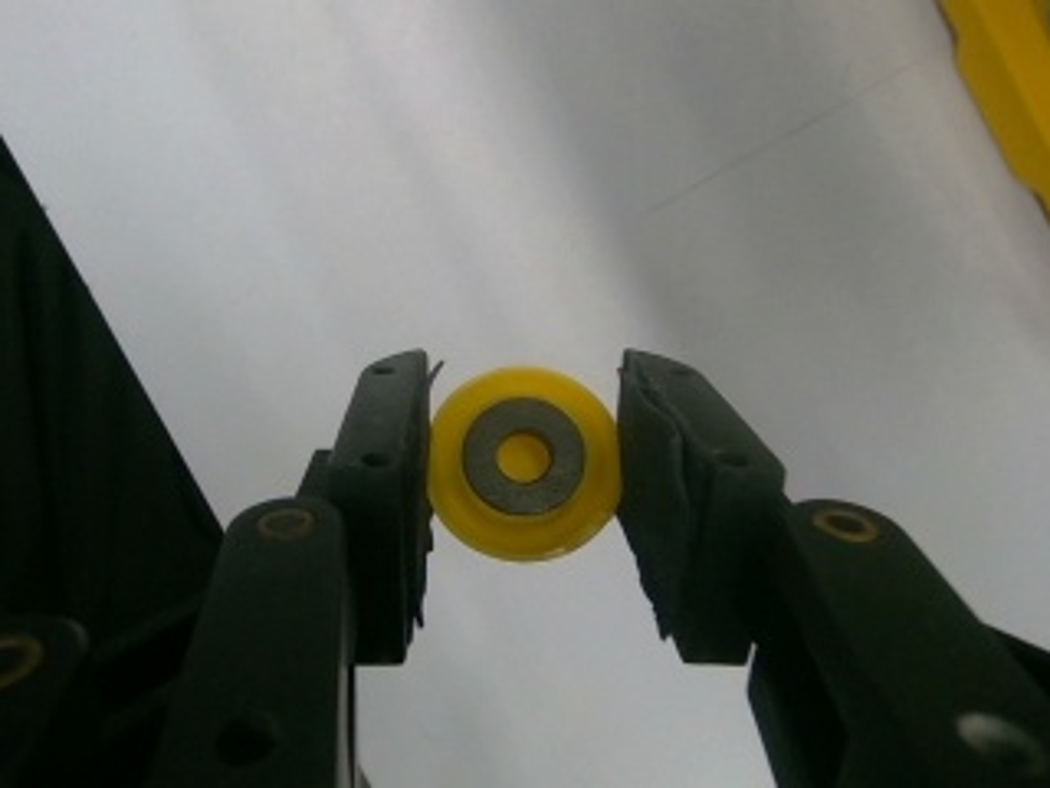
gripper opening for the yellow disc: 0.9 inches.
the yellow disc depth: 3.5 inches.
